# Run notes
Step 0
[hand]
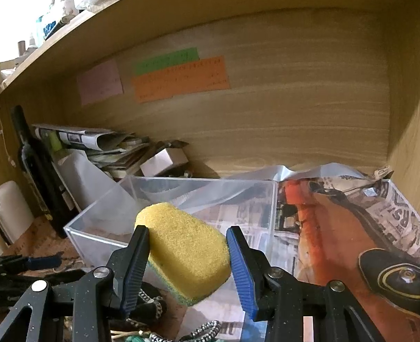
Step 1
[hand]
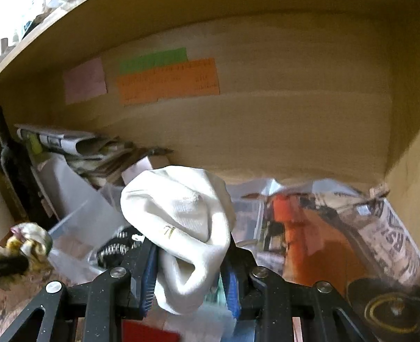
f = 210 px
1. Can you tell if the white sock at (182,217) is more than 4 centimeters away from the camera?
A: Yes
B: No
A
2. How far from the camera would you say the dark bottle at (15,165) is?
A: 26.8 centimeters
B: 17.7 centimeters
A
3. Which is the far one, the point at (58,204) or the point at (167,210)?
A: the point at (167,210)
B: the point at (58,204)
B
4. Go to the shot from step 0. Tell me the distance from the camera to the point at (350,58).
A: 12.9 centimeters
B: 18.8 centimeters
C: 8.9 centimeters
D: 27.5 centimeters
D
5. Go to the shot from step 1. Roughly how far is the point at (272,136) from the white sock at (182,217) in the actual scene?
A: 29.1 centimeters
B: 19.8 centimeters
A
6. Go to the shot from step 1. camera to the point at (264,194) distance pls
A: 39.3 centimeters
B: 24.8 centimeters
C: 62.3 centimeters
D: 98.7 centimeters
A
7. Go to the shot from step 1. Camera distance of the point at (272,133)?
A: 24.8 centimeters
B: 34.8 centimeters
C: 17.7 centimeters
B
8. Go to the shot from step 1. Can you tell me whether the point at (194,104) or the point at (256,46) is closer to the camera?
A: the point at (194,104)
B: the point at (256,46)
B
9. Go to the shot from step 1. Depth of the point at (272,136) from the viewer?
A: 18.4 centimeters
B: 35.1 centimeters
B
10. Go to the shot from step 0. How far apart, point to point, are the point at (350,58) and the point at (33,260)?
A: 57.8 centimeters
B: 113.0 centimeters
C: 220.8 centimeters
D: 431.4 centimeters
A
